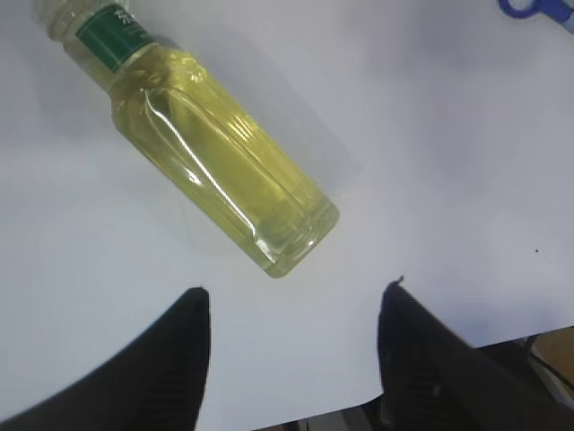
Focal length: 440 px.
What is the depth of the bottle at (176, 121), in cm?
25.4
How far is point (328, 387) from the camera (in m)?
0.35
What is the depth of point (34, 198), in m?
0.30
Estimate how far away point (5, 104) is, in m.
0.29
